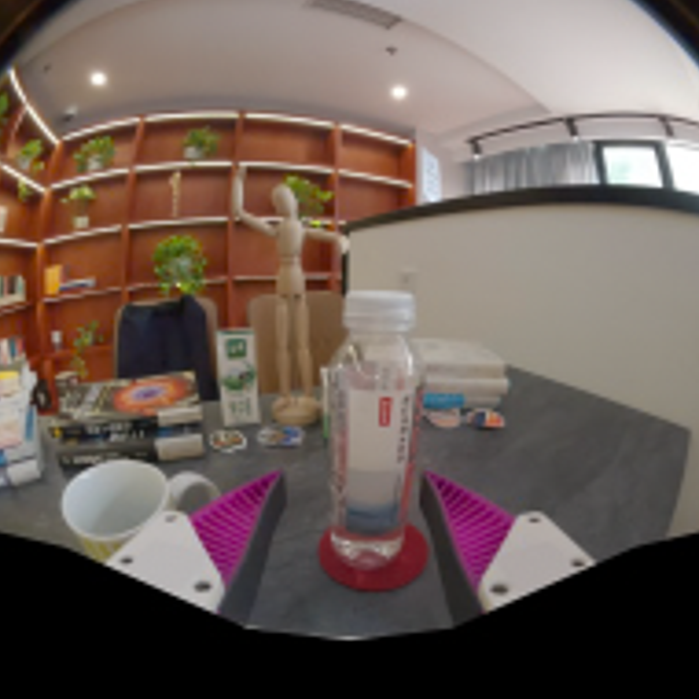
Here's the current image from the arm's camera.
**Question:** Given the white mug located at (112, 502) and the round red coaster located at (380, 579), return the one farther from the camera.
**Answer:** I'd go with the round red coaster.

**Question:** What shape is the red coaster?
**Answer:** Round and flat

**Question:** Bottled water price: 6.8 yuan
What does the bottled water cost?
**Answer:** The bottled water costs 6.8 yuan.

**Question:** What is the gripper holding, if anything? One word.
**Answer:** Nothing

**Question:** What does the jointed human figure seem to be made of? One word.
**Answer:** Wood

